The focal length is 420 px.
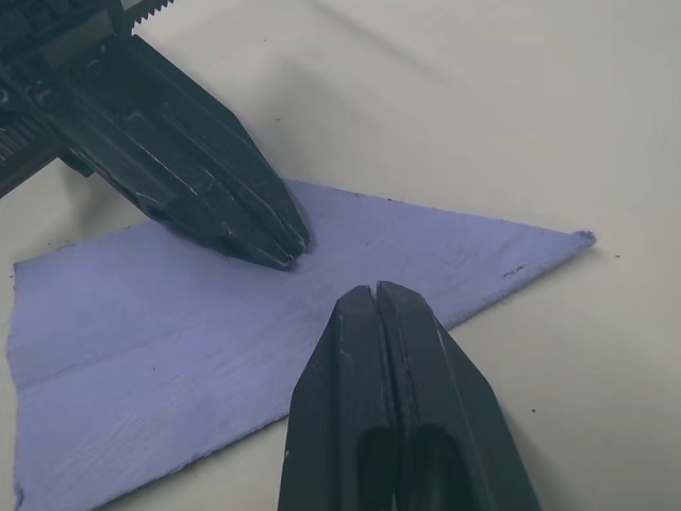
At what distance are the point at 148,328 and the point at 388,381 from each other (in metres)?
0.071

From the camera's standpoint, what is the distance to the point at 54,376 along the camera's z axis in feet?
0.338

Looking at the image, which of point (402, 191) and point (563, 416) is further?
point (402, 191)

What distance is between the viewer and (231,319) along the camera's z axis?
0.103m

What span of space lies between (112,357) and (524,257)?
104mm

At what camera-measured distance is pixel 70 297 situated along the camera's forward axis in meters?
0.116

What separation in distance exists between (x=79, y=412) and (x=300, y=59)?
0.143m

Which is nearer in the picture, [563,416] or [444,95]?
[563,416]

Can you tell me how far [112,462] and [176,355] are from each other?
0.083ft

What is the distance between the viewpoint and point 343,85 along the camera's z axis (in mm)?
154

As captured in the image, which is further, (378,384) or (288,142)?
(288,142)

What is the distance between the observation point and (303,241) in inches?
4.34

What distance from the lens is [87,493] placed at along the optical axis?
0.084 meters

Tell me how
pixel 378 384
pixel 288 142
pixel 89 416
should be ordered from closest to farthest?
pixel 378 384 → pixel 89 416 → pixel 288 142

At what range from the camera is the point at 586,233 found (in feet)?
0.329

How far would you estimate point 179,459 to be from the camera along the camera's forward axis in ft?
0.283

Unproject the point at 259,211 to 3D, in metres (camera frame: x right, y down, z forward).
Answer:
(-0.021, -0.011, 0.109)

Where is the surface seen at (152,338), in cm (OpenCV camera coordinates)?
(-4.7, 2.2, 10.4)

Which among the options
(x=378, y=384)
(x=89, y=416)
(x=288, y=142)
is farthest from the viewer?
(x=288, y=142)

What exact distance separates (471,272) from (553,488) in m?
0.047

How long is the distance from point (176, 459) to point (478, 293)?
0.248ft

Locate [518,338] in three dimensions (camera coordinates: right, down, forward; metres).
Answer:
(0.040, 0.019, 0.093)

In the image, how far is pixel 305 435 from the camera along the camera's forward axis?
0.196ft
